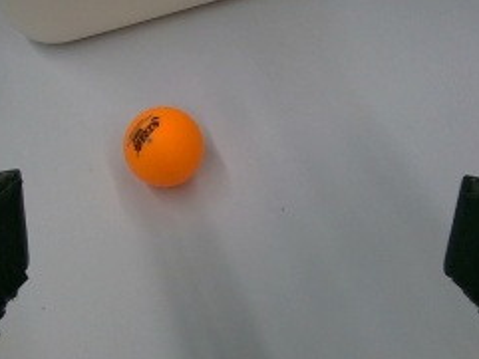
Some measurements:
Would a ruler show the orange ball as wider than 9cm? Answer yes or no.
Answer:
No
